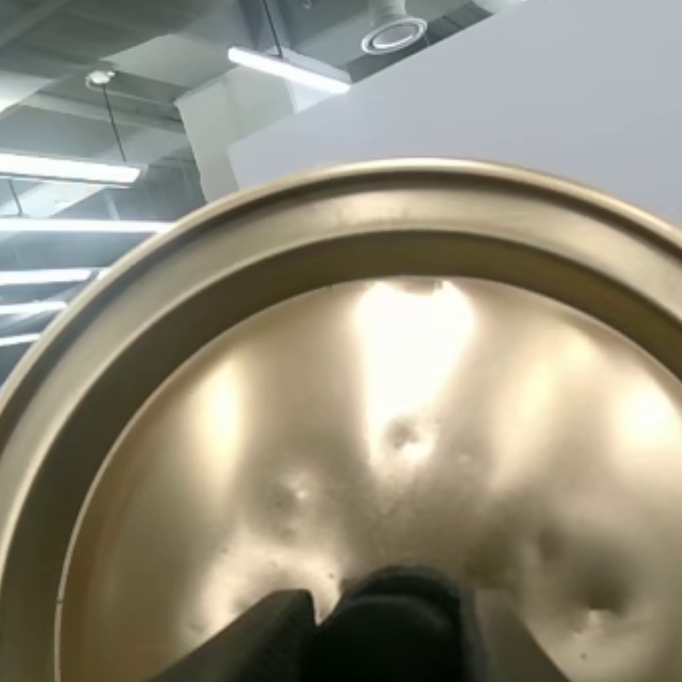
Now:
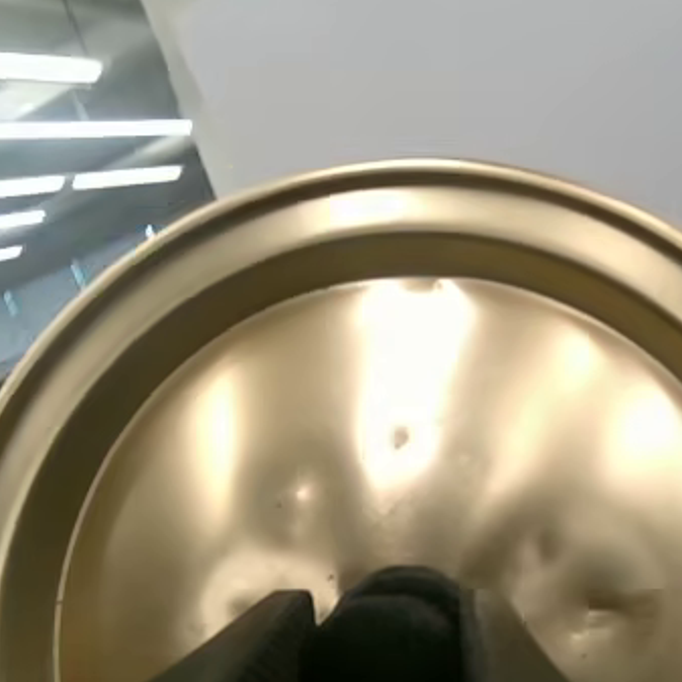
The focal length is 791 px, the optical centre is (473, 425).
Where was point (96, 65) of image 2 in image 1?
[132, 170]
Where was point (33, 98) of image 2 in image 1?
[70, 197]
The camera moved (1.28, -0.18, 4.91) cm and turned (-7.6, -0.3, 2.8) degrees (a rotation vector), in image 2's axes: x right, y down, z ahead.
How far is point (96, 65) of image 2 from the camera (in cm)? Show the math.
In image 1: (132, 170)
Lens distortion: small
Corrected for the turn = (132, 170) rotated by (7.6, 0.3, -2.8) degrees = (104, 67)
Disparity in x = 104 - 96 = 8 px, too small to triangulate
Estimated depth ≈ 372.0 cm
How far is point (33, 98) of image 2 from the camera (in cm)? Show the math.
In image 1: (70, 197)
Lens distortion: too large to triangulate
Estimated depth ≈ 364.4 cm
